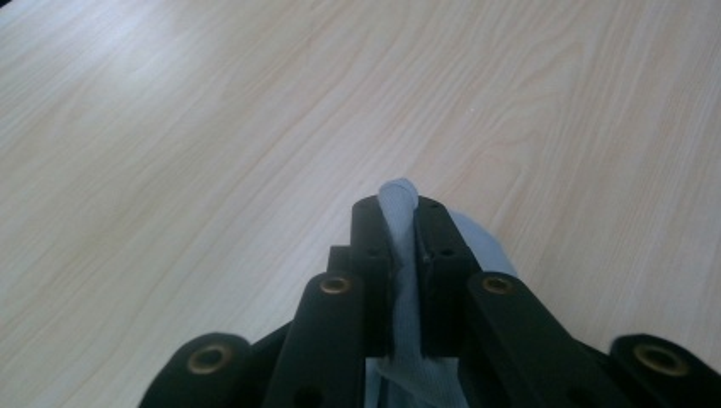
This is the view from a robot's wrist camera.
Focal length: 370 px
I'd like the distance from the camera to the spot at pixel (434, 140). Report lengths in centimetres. 24.1 centimetres
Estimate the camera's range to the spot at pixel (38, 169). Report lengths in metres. 0.221 metres
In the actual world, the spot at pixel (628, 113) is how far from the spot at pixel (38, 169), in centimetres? 38.8 centimetres
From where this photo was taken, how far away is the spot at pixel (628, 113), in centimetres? 25.9 centimetres
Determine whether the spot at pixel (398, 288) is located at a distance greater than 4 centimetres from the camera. Yes
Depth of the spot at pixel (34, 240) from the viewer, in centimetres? 20.6 centimetres
